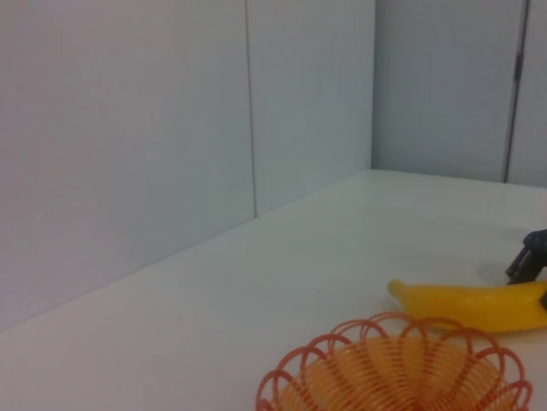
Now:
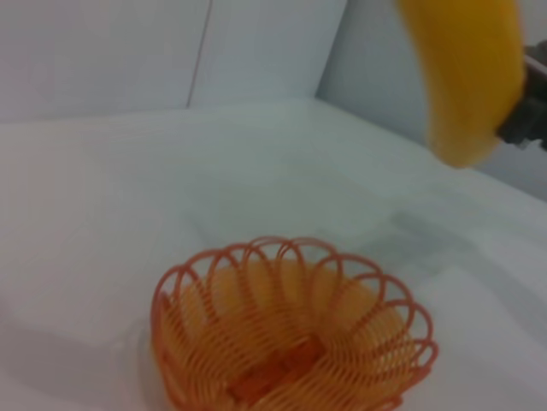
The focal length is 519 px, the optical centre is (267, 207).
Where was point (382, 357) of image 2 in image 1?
[486, 409]
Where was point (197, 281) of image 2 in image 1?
[292, 381]
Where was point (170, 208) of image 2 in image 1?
[259, 317]
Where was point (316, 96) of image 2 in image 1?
[371, 167]
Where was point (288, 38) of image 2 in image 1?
[326, 128]
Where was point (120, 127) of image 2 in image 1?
[201, 256]
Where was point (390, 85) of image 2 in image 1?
[437, 135]
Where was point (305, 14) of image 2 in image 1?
[335, 103]
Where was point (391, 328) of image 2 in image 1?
[487, 378]
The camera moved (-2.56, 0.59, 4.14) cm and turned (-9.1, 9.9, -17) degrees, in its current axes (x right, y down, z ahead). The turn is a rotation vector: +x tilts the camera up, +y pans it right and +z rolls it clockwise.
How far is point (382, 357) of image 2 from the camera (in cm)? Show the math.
Same point in image 1: (486, 409)
Lens distortion: small
Without the rotation = (486, 409) rotated by (9.1, -9.9, 17) degrees = (330, 350)
Disparity in x = 330 - 382 = -52 px
Pixels from centre = 330 - 267 = 63 px
Depth = (focal length * move right - pixels from centre * move ahead) / disparity = (519 * (-2.56) - 63 * 4.14) / (-52) = (-1328.64 - 260.82) / (-52) = -1589.46 / (-52) = 30.6 cm
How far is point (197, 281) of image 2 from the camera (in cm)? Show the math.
Same point in image 1: (292, 381)
Lens distortion: small
Without the rotation = (292, 381) rotated by (9.1, -9.9, 17) degrees = (165, 283)
Disparity in x = 165 - 197 = -32 px
Pixels from centre = 165 - 267 = -102 px
Depth = (focal length * move right - pixels from centre * move ahead) / disparity = (519 * (-2.56) - (-102) * 4.14) / (-32) = (-1328.64 - (-422.28)) / (-32) = -906.36 / (-32) = 28.3 cm
